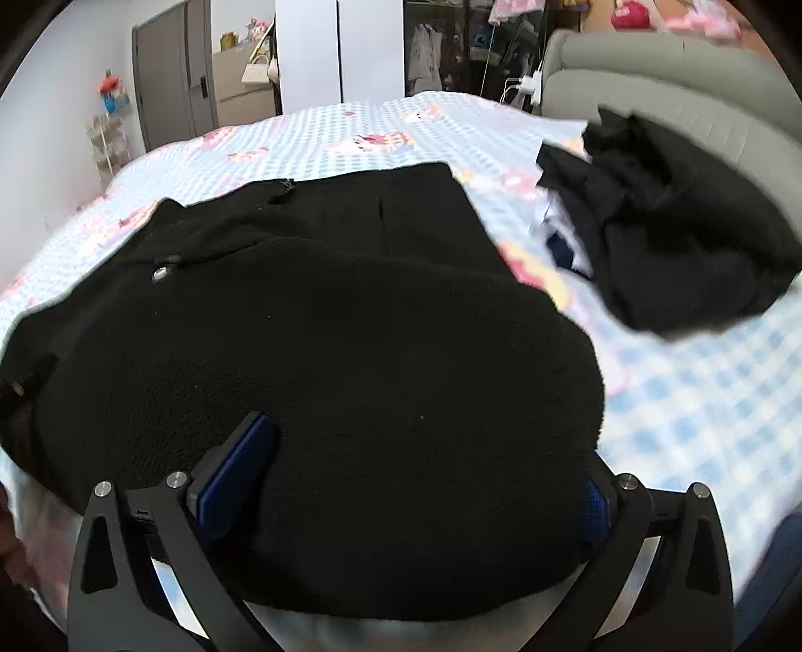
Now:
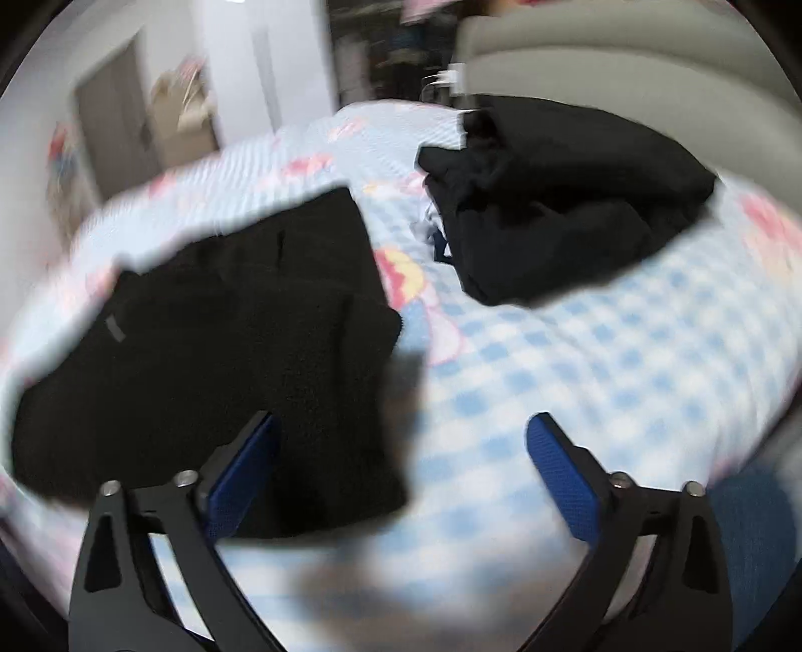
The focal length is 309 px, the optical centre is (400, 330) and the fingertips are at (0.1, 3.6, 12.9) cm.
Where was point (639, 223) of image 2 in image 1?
[752, 279]
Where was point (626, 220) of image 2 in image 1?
[745, 273]
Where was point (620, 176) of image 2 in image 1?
[749, 230]
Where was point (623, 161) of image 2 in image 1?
[755, 216]
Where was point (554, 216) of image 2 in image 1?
[700, 254]
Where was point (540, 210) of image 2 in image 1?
[690, 244]
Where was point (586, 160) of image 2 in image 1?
[735, 206]
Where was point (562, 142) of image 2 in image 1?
[713, 182]
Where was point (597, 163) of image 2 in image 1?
[741, 211]
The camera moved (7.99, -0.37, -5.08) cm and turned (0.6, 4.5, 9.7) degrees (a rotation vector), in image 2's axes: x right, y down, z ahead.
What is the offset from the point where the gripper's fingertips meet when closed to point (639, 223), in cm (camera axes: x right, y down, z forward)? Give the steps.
Match in image 1: (752, 279)
Lens distortion: too large to triangulate
Depth by eye ≈ 20.4 cm
Right of the camera ≈ 21.6 cm
Down from the camera ≈ -9.6 cm
Offset = (right, down, depth) − fingertips = (21.6, -9.6, 20.4) − (0.1, 3.6, 12.9) = (21.5, -13.2, 7.5) cm
Would the fingertips close on that exact spot? no
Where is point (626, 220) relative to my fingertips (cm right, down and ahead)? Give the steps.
Match in image 1: (745, 273)
Lens distortion: too large to triangulate
Depth by eye ≈ 20.2 cm
Right of the camera ≈ 19.6 cm
Down from the camera ≈ -9.5 cm
Offset = (right, down, depth) − fingertips = (19.6, -9.5, 20.2) − (0.1, 3.6, 12.9) = (19.5, -13.1, 7.3) cm
Would the fingertips close on that exact spot? no
